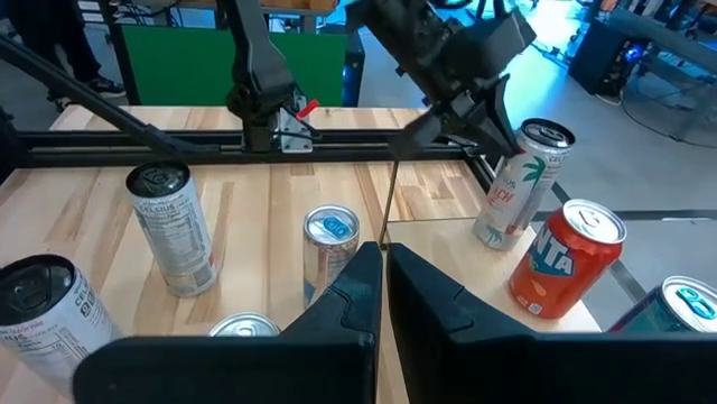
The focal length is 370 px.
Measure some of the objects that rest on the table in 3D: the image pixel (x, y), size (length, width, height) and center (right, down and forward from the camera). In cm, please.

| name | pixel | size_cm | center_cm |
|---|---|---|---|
| silver can | [168, 211] | [5.4, 4.9, 15.5] | [-18.5, 3.9, 37.7] |

